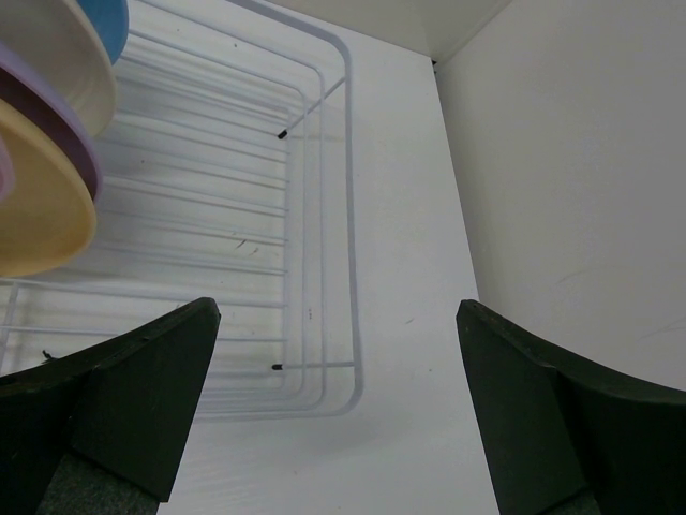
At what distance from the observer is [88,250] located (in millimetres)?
322

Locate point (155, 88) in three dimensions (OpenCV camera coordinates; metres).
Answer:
(-0.181, -0.153, 0.384)

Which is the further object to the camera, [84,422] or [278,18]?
[278,18]

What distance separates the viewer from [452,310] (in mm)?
493

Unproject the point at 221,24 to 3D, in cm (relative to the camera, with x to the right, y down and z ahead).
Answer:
(-13.8, -24.2, 43.9)

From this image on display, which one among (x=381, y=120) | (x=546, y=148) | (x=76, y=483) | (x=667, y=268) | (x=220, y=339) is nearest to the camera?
(x=76, y=483)

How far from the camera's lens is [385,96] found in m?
0.536

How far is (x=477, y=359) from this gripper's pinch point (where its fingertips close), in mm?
51

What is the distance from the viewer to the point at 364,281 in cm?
44.3

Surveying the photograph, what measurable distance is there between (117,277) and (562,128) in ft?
1.533

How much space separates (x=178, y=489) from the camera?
1.011ft

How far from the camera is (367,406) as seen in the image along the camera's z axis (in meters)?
0.405

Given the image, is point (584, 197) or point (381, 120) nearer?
point (584, 197)

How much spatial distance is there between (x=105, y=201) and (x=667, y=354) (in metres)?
0.500

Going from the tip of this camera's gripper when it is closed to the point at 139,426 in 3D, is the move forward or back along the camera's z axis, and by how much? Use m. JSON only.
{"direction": "back", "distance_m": 0.049}

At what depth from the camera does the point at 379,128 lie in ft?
1.693

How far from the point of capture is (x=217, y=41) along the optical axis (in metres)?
0.431

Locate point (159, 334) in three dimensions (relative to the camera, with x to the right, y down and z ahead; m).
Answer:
(-0.051, 0.021, 0.110)

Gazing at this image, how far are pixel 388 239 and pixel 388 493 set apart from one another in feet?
0.833

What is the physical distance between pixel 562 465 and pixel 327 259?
1.186 ft

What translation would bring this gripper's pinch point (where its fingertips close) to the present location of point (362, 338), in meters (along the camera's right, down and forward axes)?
(0.016, 0.065, 0.274)

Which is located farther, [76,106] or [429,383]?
[429,383]

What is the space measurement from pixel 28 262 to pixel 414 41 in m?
0.518

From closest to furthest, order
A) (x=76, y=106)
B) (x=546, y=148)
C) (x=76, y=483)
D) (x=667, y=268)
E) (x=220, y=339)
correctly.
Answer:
(x=76, y=483) → (x=76, y=106) → (x=220, y=339) → (x=667, y=268) → (x=546, y=148)

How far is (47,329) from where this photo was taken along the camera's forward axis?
0.964 ft

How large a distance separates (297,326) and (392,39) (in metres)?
0.412

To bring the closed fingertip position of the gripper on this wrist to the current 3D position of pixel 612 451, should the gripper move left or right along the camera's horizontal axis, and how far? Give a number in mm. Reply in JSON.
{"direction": "right", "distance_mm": 42}
